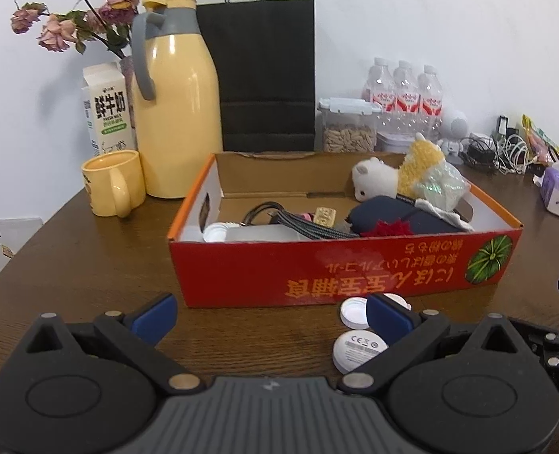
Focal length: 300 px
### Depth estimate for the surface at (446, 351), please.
About 7.9 centimetres.

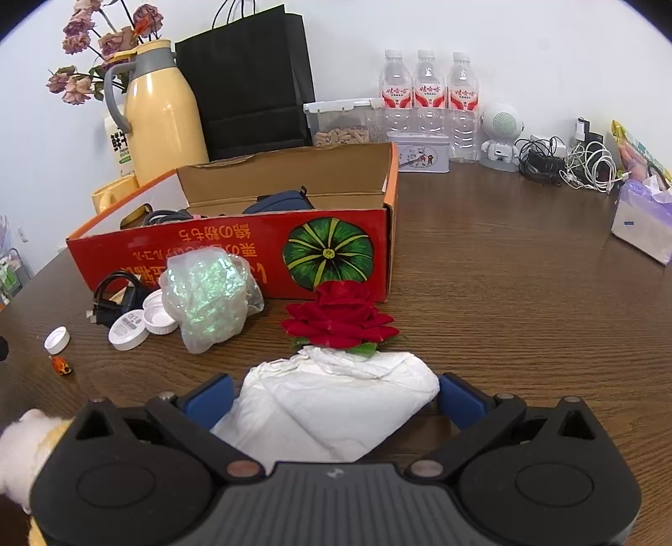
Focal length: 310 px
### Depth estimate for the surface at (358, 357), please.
About 15.2 centimetres.

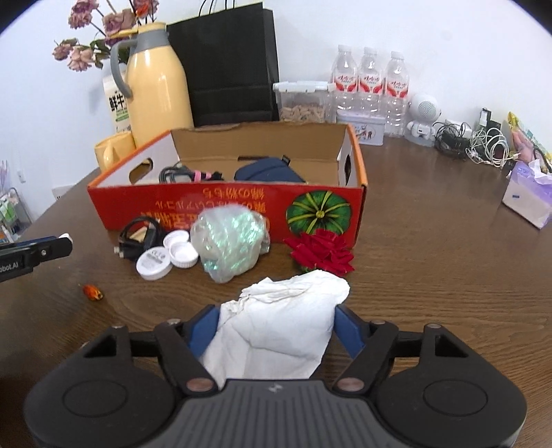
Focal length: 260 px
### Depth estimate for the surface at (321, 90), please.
About 44.4 centimetres.

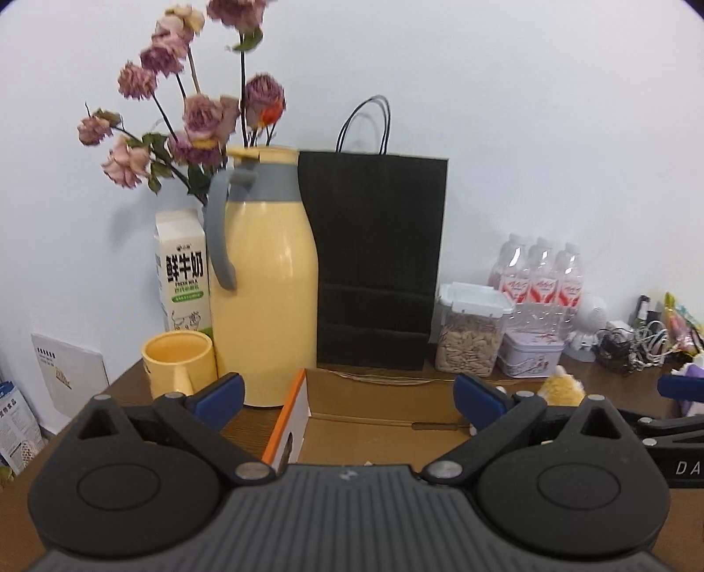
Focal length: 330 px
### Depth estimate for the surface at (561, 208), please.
About 53.7 centimetres.

